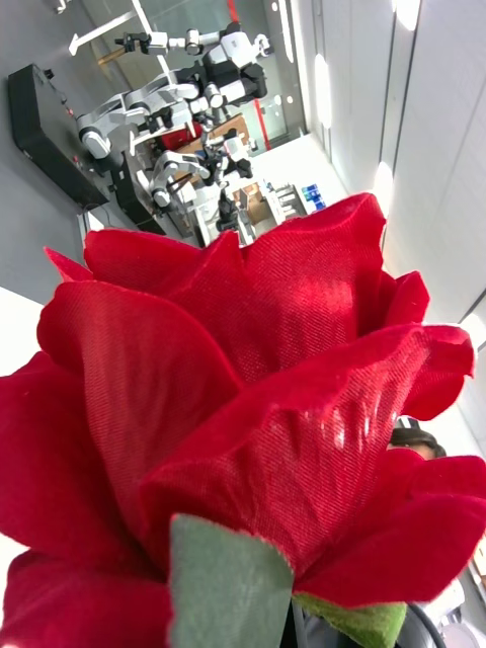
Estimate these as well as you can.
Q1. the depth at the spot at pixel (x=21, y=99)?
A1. I'd estimate 87.2 in.

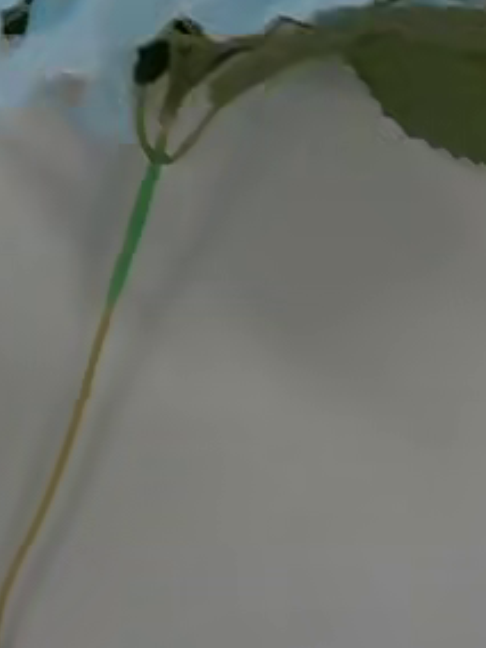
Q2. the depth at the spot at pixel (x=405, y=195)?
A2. I'd estimate 9.5 in.

